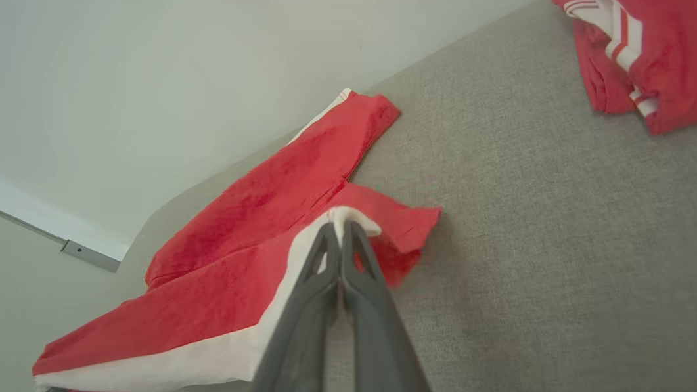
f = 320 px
* **the point at x=297, y=121 observed depth (millimeters):** 659
* **the point at x=422, y=32 depth from viewpoint (millimeters):** 516
* **depth of the point at x=400, y=140 (millimeters):** 302
* **more distant of the point at x=156, y=117 / the point at x=130, y=209:** point at x=130, y=209
